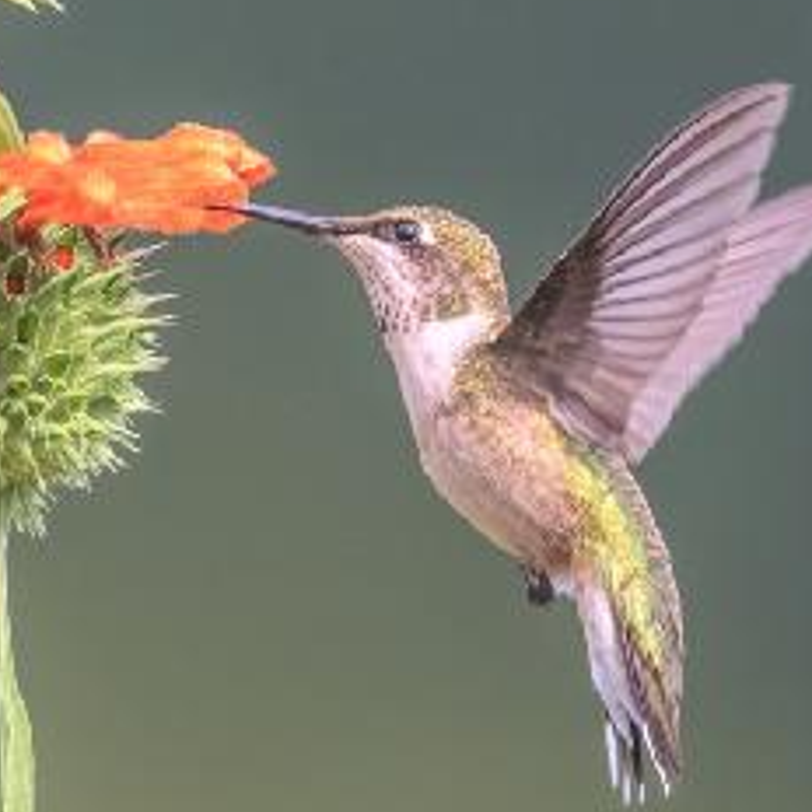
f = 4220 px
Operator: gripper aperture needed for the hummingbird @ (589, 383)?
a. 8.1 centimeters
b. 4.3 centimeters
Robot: a
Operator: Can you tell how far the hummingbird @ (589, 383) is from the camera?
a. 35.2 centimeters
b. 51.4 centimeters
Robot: b
